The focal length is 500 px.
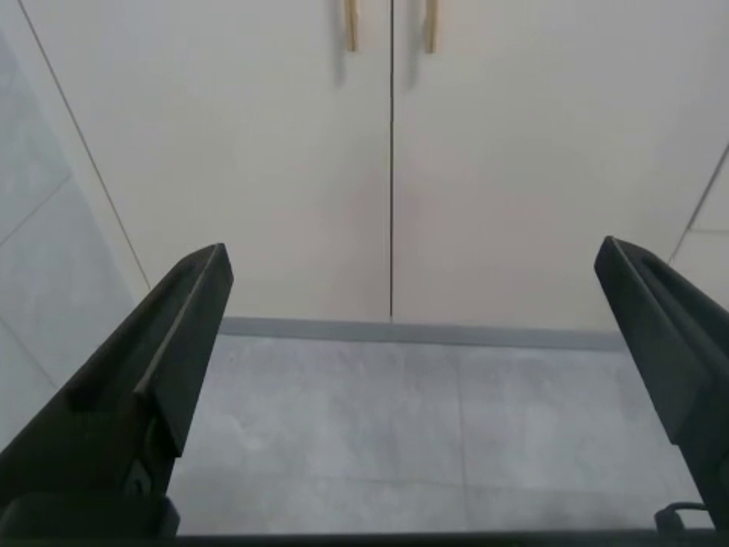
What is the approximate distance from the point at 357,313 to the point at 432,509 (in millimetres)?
349

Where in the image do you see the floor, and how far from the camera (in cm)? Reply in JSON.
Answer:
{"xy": [398, 411], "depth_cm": 90.7}

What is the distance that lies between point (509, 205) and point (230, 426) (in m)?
0.618

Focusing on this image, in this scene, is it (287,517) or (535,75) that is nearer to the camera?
(535,75)

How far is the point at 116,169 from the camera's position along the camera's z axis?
716 mm

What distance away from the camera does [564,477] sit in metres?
0.804

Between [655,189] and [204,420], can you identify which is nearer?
[655,189]

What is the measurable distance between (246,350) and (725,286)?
874 millimetres

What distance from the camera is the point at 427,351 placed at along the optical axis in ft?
3.268

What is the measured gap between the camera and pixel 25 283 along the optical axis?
2.114 ft

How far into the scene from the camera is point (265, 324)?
101.7 centimetres

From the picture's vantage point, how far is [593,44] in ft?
1.805

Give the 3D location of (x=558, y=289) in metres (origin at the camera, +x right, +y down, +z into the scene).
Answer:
(0.326, 0.026, 0.819)

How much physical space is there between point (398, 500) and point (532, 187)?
0.532m

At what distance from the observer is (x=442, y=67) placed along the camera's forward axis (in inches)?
22.97

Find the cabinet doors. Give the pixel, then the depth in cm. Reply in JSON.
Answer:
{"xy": [503, 154], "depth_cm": 65.5}

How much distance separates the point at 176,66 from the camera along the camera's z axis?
23.94 inches

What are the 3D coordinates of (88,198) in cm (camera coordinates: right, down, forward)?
(-41.5, -11.4, 75.5)

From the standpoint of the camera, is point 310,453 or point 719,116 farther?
point 310,453
